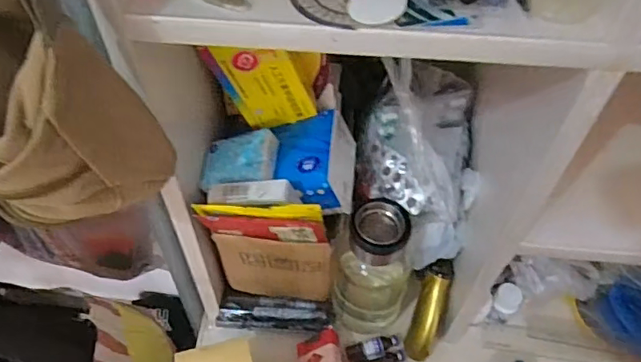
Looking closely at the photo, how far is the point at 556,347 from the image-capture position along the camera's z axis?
64.1cm

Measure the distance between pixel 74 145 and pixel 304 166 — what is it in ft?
0.777

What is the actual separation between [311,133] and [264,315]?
25.0 cm

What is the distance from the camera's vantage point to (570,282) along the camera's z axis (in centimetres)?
59.9

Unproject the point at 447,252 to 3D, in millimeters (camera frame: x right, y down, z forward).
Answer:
(144, 81, 604)

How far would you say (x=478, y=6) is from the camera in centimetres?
31.9

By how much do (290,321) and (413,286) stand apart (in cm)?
15.9

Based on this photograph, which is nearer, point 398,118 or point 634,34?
point 634,34

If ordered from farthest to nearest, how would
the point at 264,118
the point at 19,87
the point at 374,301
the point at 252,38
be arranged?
the point at 374,301, the point at 264,118, the point at 252,38, the point at 19,87

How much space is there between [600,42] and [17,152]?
33.1 centimetres

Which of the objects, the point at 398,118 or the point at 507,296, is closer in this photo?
the point at 398,118

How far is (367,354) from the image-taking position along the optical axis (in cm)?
64.7

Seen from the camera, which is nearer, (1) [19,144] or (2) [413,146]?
(1) [19,144]

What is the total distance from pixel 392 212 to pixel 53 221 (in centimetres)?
32.4

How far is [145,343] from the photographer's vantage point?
685 millimetres

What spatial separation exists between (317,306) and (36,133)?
17.29 inches

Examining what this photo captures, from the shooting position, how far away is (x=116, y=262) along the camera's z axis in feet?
2.420

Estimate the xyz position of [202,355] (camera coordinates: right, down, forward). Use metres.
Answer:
(-0.117, 0.172, 0.523)

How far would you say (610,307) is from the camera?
68.7 centimetres

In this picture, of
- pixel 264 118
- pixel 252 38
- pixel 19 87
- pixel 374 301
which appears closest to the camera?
pixel 19 87

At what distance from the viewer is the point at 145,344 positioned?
0.685 m

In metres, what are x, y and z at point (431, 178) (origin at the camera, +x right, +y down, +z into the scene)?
(0.114, -0.002, 0.544)

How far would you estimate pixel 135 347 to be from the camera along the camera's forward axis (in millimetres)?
670
